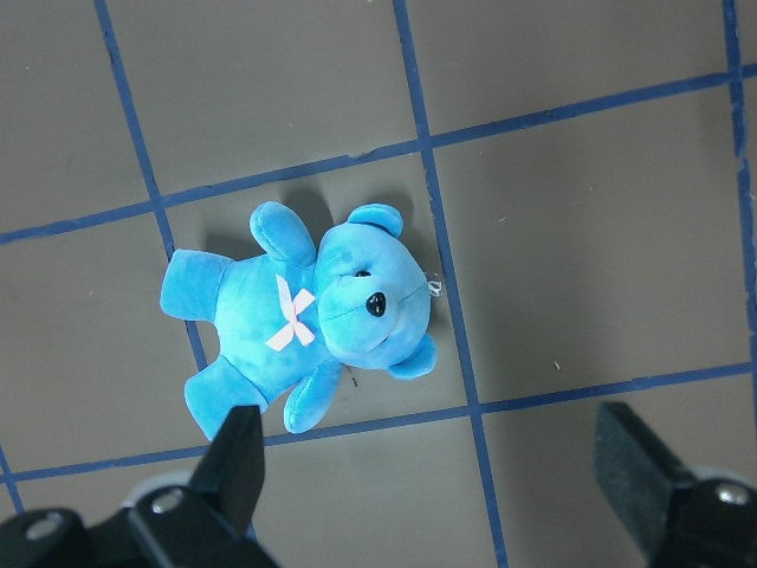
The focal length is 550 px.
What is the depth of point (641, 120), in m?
0.428
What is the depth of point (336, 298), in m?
0.395
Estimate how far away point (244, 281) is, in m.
0.427
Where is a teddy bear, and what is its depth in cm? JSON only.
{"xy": [309, 321], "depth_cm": 41.8}
